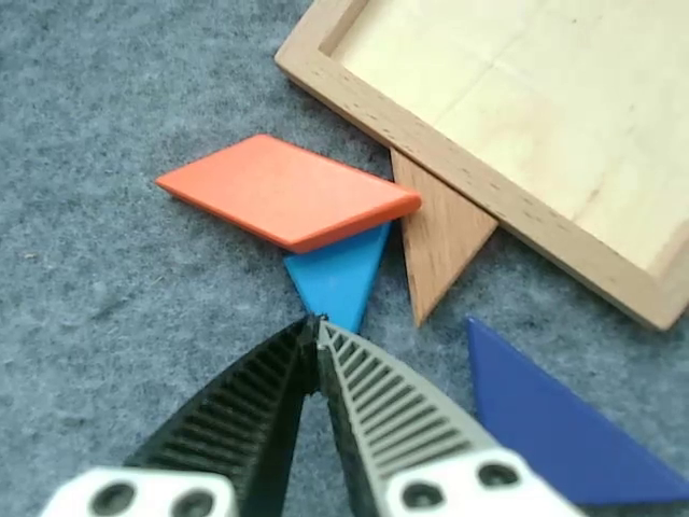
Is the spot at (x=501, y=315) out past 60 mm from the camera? Yes
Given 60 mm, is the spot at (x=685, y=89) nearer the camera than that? No
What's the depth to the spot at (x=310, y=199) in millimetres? 119 mm
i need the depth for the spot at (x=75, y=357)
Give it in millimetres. 144 mm
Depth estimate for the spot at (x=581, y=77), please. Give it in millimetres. 125 mm
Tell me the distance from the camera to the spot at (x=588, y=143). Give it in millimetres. 123 mm
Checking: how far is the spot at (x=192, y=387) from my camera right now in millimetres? 138 mm
